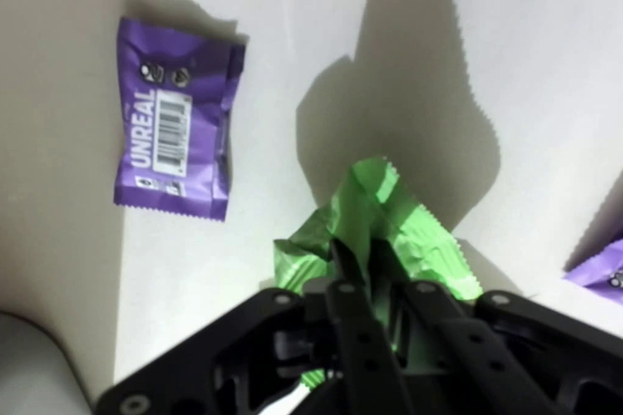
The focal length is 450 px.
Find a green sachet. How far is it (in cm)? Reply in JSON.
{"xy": [373, 209], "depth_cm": 16.2}
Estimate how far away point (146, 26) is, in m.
0.16
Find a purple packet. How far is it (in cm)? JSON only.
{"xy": [179, 68], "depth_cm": 16.8}
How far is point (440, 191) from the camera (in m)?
0.20
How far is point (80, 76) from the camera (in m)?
0.18
